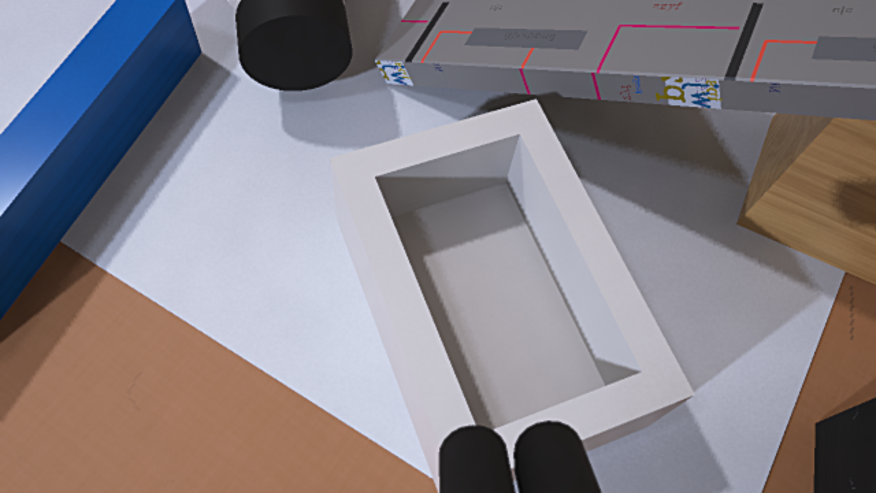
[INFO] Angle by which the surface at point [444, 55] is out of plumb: 63 degrees
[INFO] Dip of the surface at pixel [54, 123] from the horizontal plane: 0 degrees
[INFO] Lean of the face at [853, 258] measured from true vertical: 0 degrees
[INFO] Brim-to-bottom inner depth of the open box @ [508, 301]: 0.9in
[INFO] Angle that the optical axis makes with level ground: 64 degrees
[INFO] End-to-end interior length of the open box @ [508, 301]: 2.5in
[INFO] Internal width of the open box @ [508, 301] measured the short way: 1.5in
